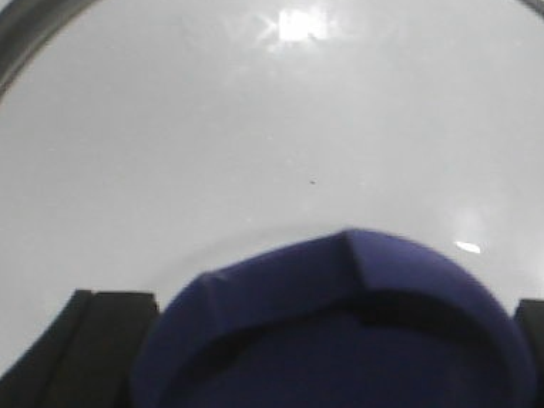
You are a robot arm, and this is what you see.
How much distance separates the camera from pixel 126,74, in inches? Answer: 9.9 inches
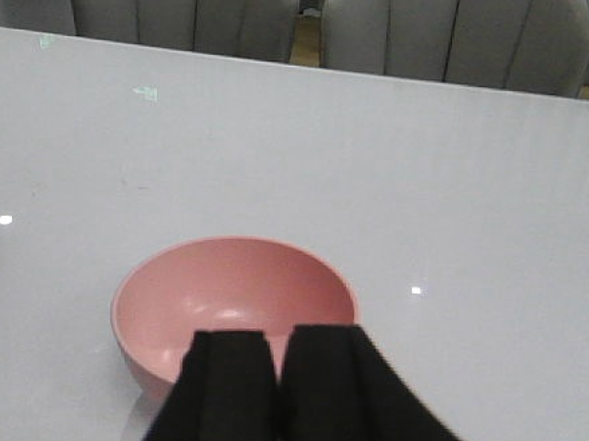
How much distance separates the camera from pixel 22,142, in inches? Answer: 25.4 inches
